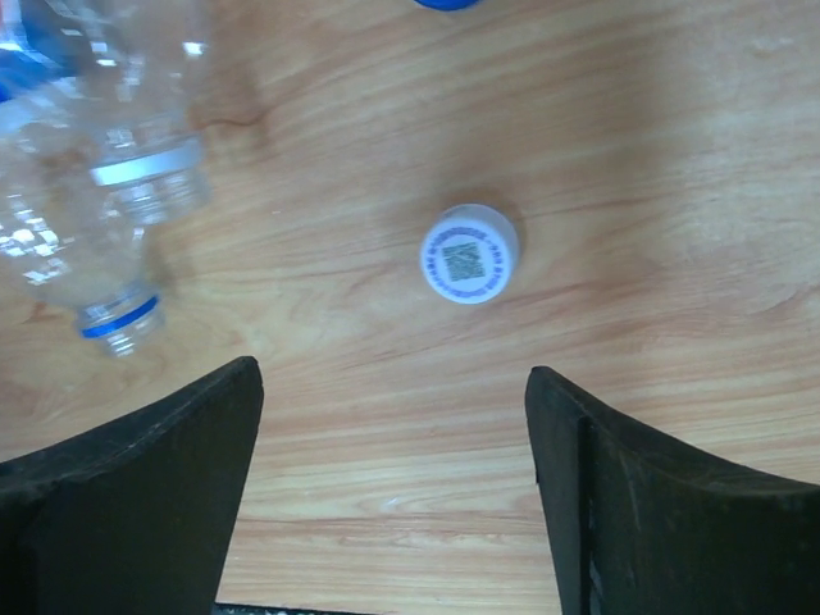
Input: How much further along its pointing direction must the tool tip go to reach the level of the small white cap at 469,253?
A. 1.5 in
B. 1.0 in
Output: A
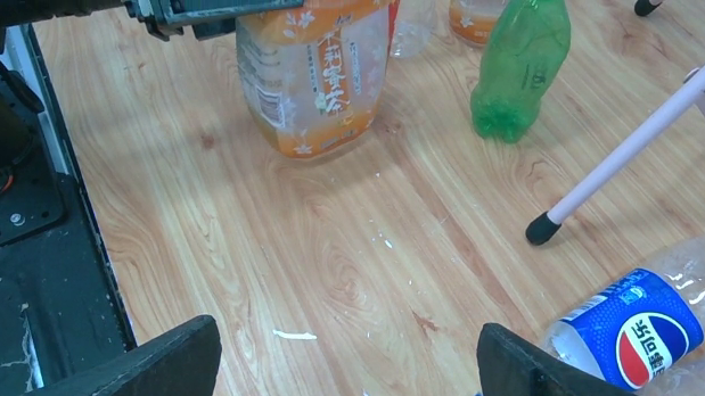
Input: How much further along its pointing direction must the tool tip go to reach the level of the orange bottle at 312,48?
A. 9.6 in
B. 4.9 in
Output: A
